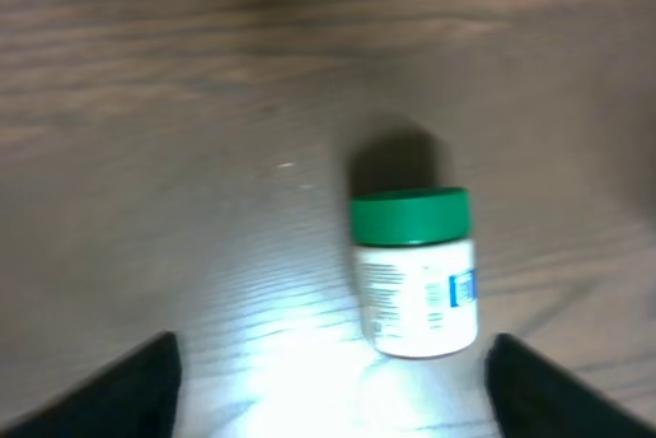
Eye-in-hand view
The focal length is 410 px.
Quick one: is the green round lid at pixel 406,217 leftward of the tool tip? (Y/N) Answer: N
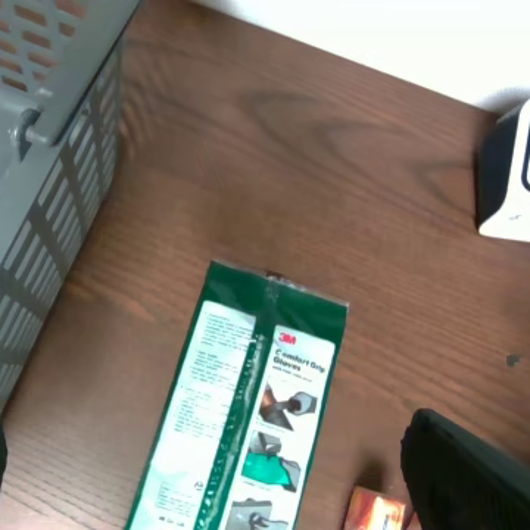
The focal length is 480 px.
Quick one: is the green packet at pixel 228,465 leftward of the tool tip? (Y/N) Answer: N
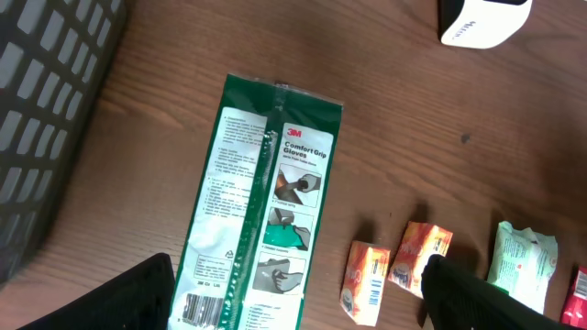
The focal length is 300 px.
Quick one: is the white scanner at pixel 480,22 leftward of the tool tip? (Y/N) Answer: N
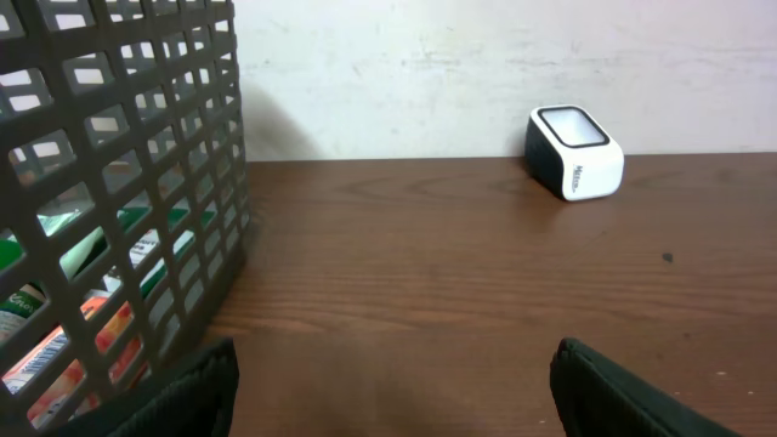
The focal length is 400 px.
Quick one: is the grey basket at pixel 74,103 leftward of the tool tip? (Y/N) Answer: Y
